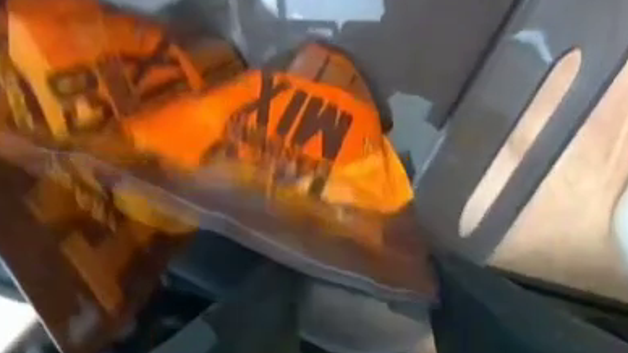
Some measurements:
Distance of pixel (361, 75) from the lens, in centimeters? 20.1 centimeters
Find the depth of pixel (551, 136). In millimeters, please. 127 millimeters
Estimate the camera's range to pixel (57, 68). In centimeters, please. 10.8 centimeters
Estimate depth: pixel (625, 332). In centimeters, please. 19.8 centimeters
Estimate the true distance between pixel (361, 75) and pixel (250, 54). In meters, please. 0.044 meters
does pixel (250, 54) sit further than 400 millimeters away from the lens no
